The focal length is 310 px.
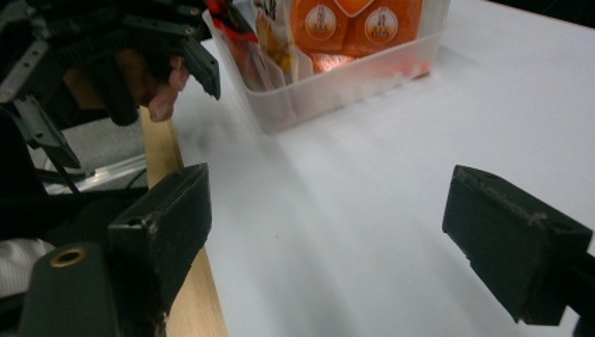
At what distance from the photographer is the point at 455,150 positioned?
0.26m

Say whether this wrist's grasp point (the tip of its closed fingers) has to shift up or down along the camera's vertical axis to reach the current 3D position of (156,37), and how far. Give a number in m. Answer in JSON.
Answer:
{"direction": "up", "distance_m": 0.095}

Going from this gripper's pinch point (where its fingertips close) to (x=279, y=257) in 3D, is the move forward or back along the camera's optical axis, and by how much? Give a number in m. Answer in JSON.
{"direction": "forward", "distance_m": 0.099}

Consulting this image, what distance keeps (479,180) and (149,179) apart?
11.95 inches

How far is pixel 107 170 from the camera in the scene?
1343 millimetres

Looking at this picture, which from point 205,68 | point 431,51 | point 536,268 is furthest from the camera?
point 431,51

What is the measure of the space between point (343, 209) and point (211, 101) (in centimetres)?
22.9

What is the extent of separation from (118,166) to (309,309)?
4.663 ft

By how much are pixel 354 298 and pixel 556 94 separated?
0.933 ft

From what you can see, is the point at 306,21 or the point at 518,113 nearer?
the point at 518,113

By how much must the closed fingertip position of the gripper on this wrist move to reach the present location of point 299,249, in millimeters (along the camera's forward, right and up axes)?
(102, -7, -50)

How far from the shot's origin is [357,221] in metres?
0.22

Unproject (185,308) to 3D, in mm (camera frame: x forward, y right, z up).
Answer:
(215, -78, -99)

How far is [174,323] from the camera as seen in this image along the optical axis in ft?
0.69

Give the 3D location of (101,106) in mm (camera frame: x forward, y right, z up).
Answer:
(262, -168, 54)

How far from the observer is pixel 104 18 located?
0.20 meters

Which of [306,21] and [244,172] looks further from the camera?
[306,21]

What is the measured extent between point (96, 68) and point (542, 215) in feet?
0.90

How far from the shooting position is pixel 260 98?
0.28 metres

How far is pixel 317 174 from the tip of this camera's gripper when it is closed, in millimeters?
150

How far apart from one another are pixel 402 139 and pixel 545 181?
0.11 metres

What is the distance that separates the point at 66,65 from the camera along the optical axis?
0.19m

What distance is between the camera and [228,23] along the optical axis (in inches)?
10.27

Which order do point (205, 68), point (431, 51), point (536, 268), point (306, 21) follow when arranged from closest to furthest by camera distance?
point (536, 268) → point (205, 68) → point (431, 51) → point (306, 21)

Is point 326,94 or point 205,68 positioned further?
point 326,94

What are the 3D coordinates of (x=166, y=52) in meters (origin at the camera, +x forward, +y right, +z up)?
(0.214, -0.092, 0.081)

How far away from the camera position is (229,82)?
0.40 meters
